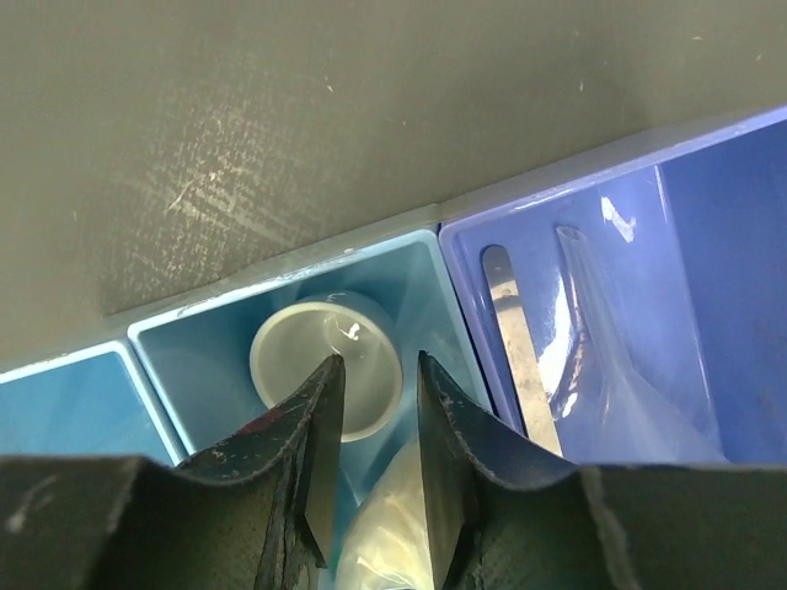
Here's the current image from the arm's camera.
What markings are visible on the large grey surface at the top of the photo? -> The grey surface bears a patch of pale scratches and scuff marks.
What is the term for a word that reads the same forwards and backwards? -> Such a word is called a palindrome.
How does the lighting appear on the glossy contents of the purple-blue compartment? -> The light produces bright white reflections on the shiny surfaces there.
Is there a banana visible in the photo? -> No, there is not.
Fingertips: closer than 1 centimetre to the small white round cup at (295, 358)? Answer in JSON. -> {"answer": false}
